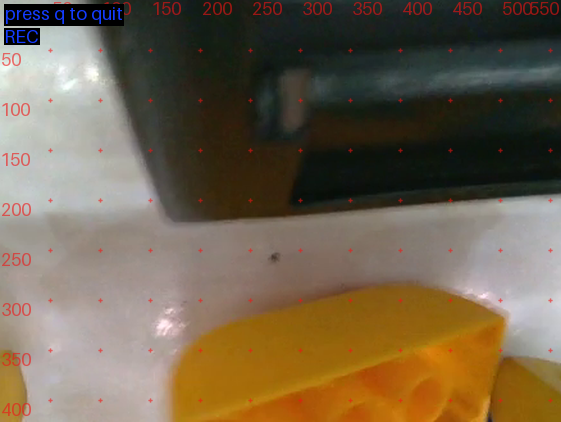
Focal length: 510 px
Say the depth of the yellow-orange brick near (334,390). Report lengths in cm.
~8.3 centimeters
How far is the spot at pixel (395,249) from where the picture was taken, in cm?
~10.3 centimeters
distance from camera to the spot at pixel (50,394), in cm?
~10.2 centimeters
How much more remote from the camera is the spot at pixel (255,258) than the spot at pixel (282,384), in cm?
~2.1 centimeters
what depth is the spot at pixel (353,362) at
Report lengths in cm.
~8.1 centimeters
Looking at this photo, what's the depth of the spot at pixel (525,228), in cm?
~10.6 centimeters
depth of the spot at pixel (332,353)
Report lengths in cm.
~8.4 centimeters
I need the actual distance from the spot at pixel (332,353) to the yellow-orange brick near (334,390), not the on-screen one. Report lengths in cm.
~0.6 centimeters
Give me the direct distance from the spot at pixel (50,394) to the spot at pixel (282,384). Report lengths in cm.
~5.5 centimeters
